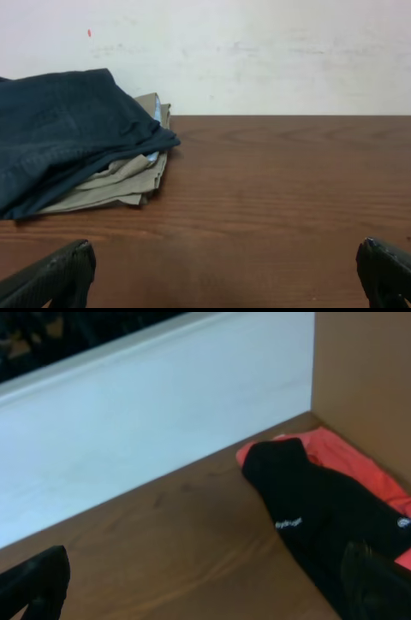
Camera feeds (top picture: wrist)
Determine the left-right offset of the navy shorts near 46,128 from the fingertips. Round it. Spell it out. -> ten inches to the left
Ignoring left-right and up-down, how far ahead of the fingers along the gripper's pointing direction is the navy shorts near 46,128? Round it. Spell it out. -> twelve inches
